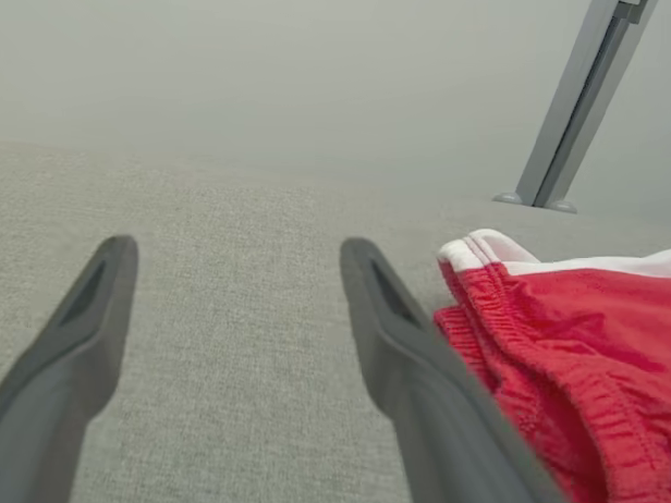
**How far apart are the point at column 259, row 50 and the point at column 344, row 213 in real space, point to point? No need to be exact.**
around 37 cm

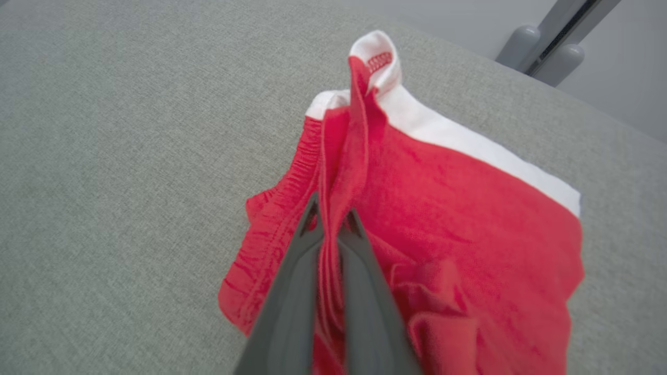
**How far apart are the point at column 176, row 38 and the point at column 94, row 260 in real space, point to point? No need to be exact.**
around 19 cm

